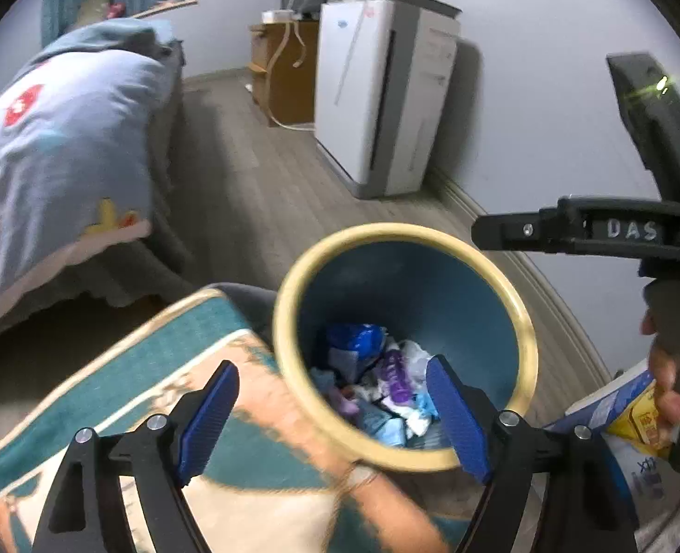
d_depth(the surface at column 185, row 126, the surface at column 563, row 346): 25.1 in
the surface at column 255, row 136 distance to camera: 42.4 in
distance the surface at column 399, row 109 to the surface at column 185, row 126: 45.4 in
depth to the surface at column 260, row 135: 42.6 in
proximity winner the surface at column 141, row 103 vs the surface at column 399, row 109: The surface at column 141, row 103
